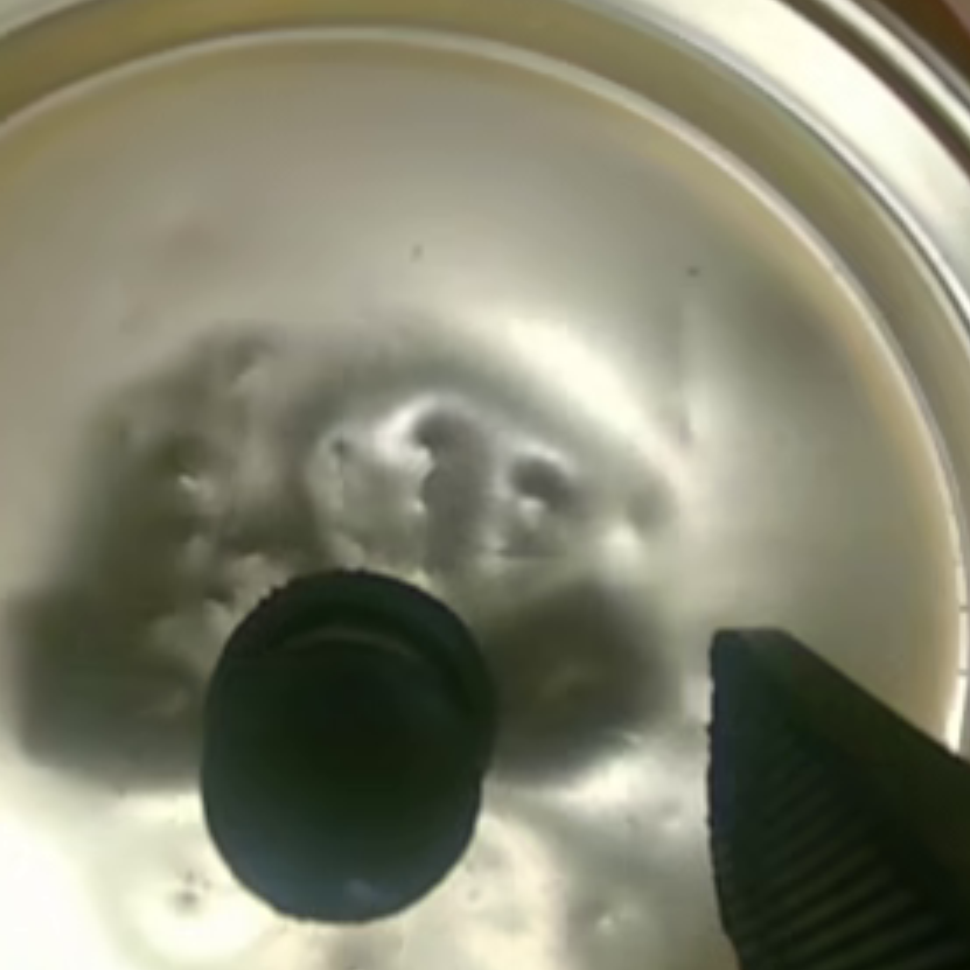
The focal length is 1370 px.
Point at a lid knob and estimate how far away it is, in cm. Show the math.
Location: (355, 761)
Endpoints: (204, 729), (489, 765)
Size in pixels = √((489 - 204)² + (765 - 729)²) = 287 px
Actual size ≈ 2.5 cm
Distance = focal length × actual size / size in pixels = 1370 × 2.5 / 287 = 11.9 cm
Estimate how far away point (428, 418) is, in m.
0.137
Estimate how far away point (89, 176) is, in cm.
13.4
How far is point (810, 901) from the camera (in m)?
0.094
